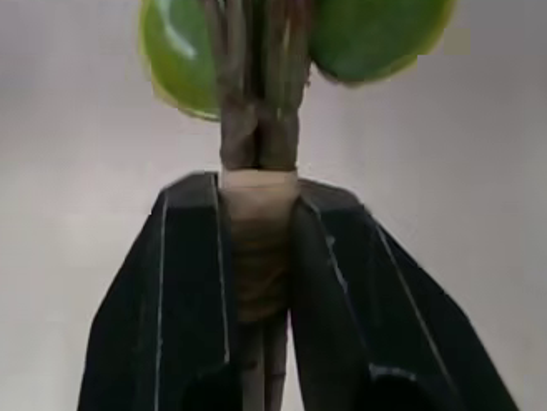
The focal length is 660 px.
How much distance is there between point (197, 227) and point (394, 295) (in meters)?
0.024

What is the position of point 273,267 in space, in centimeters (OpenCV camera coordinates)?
(0.0, 0.8, 9.3)

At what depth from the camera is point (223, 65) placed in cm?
9.5

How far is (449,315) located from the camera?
0.072 metres

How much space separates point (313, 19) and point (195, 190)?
0.030 metres

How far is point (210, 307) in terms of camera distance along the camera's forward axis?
65mm

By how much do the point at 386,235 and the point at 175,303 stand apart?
30 millimetres

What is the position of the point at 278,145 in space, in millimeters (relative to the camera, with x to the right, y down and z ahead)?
(1, -9, 97)

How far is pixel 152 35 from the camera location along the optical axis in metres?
0.108

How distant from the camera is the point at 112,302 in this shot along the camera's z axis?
0.234 ft

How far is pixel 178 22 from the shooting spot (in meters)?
0.104

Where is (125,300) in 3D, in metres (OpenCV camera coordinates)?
(-0.016, 0.010, 0.072)

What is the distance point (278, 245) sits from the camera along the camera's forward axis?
0.093m

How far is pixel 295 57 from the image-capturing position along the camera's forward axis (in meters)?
0.094

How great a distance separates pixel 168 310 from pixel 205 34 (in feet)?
0.176

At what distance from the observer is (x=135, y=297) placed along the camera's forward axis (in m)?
0.072
